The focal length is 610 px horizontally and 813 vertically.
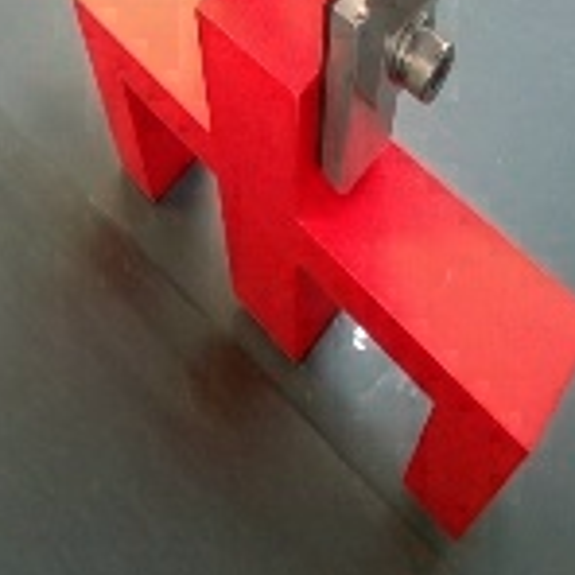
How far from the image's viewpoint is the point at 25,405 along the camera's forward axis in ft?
0.546

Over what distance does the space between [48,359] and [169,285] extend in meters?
0.047

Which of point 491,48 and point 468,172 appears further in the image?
point 491,48

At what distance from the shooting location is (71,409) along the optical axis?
170 millimetres

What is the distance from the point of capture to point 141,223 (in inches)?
9.03

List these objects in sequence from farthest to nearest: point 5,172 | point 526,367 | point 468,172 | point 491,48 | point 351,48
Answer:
1. point 491,48
2. point 468,172
3. point 5,172
4. point 526,367
5. point 351,48

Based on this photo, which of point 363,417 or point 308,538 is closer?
point 308,538

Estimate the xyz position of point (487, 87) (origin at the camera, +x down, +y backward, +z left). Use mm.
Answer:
(-64, -256, -85)

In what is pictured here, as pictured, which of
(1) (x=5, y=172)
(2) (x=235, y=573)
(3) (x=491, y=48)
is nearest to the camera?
(2) (x=235, y=573)

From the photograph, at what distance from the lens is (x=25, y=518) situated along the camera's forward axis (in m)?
0.155

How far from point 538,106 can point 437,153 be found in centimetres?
4.8

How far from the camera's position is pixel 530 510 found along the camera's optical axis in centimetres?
20.0

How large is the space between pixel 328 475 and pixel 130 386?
0.063 metres

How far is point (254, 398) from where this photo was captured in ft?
0.638

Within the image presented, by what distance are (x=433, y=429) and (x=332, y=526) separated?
3.7 cm

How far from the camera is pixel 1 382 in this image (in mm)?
167

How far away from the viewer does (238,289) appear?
0.215 metres

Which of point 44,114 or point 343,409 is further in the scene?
point 44,114

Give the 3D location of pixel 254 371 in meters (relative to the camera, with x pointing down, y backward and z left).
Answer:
(0.020, -0.201, 0.011)

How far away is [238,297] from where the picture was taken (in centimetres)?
21.8

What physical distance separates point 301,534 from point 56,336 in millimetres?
83

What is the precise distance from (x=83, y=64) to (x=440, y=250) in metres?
0.175

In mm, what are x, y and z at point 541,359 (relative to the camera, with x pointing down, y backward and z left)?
(12, -144, -59)
